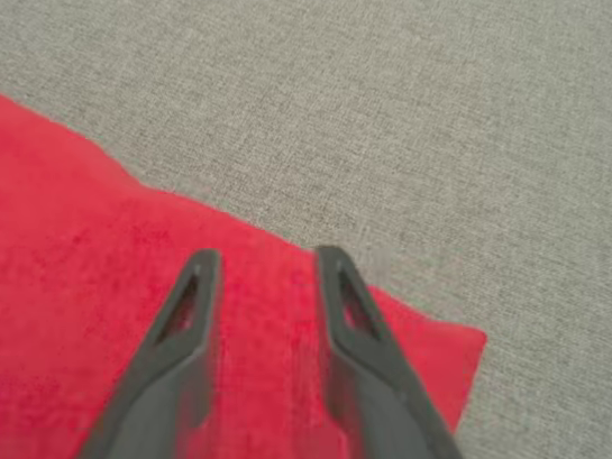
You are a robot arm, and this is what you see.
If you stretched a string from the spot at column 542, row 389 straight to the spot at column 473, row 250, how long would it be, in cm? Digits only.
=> 4.8
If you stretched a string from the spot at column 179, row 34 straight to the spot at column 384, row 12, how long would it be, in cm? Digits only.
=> 9.4
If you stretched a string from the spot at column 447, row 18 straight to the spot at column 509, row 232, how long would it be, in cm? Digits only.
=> 11.3
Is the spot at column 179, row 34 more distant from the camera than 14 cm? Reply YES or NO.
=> YES
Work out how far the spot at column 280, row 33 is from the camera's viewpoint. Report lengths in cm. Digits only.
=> 23.6
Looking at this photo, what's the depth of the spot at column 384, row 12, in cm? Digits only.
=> 25.4
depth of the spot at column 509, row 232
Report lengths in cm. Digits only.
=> 20.1
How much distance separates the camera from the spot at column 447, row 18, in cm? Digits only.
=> 25.9
